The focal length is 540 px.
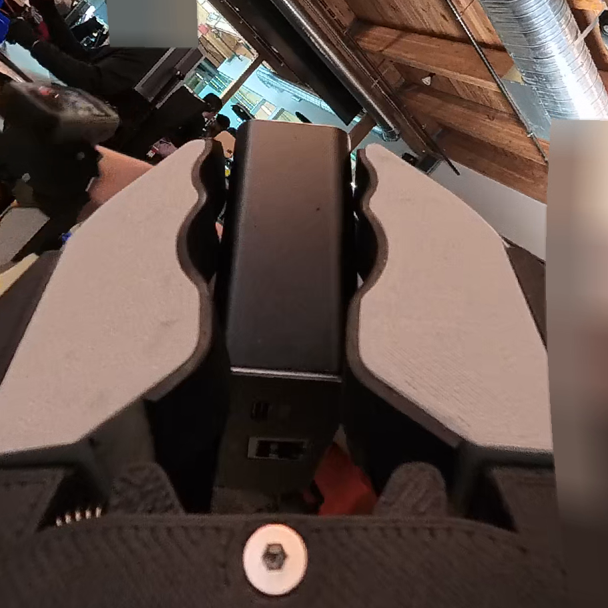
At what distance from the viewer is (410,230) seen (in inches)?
3.81

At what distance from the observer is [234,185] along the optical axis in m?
0.116

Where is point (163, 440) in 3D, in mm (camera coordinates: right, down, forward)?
(-18, 16, 74)

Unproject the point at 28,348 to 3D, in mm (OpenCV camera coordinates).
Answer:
(-39, 5, 77)

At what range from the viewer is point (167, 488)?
6.4cm

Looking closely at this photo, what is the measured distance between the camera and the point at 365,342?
0.079 m

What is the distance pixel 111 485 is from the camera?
0.230ft

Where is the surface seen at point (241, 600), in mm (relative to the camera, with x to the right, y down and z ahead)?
(-6, 25, 54)

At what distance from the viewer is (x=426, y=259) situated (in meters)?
0.091

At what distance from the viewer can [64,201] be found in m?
0.402

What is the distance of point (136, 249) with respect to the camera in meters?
0.092

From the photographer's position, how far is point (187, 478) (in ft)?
0.398
